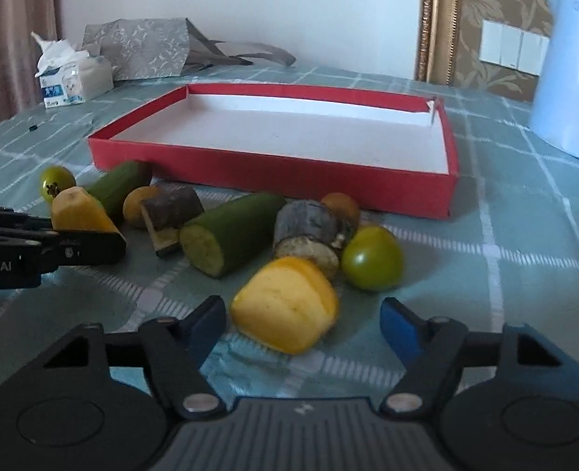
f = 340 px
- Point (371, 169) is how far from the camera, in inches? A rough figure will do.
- Point (371, 169) sits about 8 in away.
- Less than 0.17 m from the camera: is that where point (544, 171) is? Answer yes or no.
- No
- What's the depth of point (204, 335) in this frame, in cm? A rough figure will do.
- Roughly 11 cm.
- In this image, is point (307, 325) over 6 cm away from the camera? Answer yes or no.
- Yes
